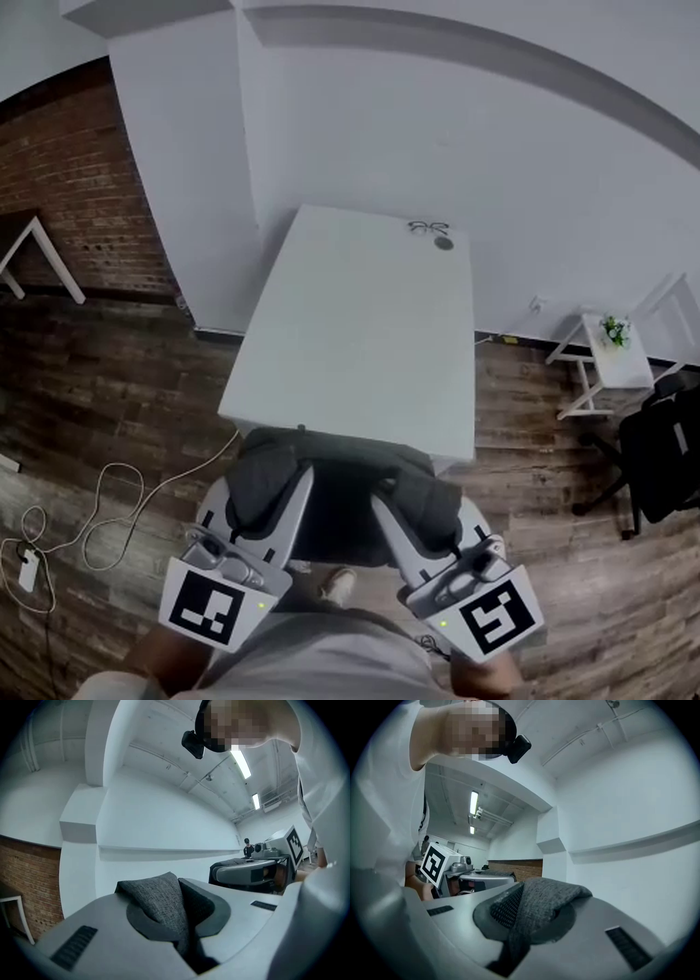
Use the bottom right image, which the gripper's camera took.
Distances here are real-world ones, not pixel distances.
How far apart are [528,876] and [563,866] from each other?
1.12 meters

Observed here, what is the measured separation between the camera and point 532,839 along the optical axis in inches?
77.00

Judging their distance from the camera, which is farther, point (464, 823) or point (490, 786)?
point (464, 823)

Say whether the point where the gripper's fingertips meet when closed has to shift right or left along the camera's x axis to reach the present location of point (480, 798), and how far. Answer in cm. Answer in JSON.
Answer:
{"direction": "left", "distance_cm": 174.1}

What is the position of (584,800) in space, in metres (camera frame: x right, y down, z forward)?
(0.899, -0.609, 1.012)

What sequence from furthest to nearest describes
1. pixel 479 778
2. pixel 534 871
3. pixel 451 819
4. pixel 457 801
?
pixel 451 819, pixel 457 801, pixel 534 871, pixel 479 778

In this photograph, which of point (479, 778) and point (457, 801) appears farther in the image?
point (457, 801)

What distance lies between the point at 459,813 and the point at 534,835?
492.2 centimetres

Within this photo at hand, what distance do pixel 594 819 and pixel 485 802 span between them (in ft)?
11.80

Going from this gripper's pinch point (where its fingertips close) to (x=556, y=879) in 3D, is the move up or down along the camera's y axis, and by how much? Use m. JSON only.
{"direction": "down", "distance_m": 0.496}

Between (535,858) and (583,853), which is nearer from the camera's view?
(583,853)

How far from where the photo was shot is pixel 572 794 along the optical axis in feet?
4.03

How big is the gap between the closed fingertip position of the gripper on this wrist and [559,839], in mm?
1033

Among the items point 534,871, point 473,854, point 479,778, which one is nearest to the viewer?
point 479,778

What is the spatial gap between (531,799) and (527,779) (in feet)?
1.00

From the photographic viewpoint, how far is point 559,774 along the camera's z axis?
1.60 m

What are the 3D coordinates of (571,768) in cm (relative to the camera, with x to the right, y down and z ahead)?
(103.9, -159.7, 135.2)

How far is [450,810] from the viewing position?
3.88 meters

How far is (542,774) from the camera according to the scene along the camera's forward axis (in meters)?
1.38

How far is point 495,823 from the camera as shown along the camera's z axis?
13.983 ft

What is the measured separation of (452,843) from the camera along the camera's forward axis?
545.7cm

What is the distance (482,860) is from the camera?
652.3 cm

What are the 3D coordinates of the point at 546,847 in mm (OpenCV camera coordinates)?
(341, 122, 1281)

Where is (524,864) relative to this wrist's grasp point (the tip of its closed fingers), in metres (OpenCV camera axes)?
(-0.002, 0.597, 2.069)

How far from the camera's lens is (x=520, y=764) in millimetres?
1076

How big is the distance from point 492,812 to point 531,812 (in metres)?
2.17

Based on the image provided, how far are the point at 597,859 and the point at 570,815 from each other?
74.7cm
